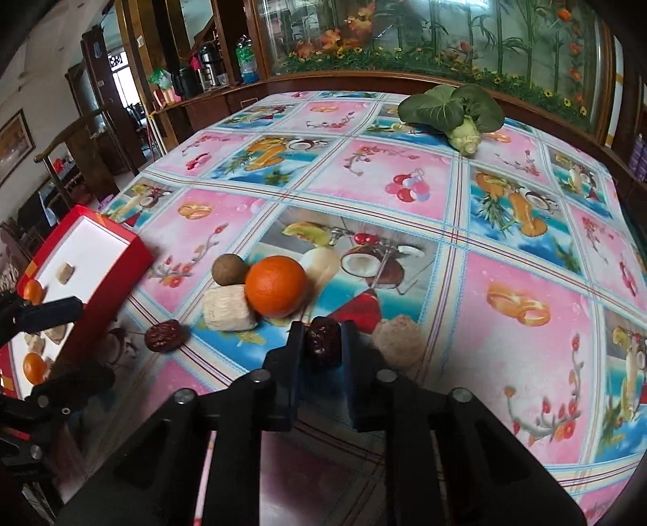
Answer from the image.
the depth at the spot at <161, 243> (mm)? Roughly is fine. 201 mm
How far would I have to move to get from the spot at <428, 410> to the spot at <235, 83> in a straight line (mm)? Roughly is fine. 1645 mm
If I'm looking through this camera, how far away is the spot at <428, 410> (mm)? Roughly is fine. 63 mm
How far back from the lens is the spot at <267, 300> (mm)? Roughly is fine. 120 mm
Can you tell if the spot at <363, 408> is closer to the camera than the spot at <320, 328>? yes
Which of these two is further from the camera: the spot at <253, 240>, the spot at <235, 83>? the spot at <235, 83>
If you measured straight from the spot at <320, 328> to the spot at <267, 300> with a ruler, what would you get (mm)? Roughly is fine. 29 mm
